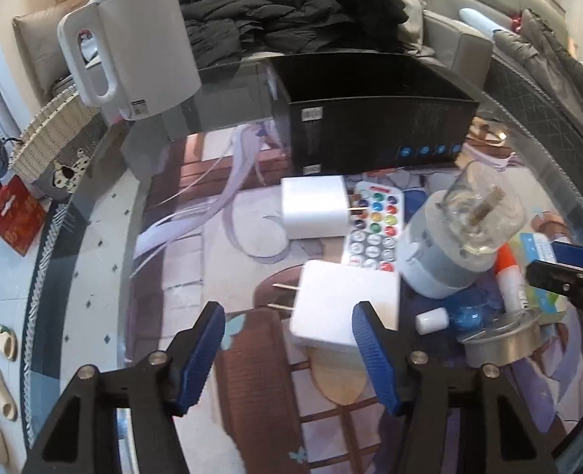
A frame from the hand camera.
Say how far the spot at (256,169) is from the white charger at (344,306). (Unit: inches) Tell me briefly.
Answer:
It comes to 5.7 inches.
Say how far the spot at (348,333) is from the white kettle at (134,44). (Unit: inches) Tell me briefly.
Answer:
It comes to 15.5 inches.
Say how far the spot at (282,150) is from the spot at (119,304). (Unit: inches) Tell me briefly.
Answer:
It comes to 7.5 inches.
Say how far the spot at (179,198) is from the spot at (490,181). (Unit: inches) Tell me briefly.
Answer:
It comes to 8.7 inches.
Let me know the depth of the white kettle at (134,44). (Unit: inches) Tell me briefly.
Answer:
Roughly 8.9 inches from the viewpoint.
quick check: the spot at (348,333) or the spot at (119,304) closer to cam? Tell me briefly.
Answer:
The spot at (348,333) is nearer.
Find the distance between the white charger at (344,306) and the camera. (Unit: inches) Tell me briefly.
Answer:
About 4.9 inches from the camera.
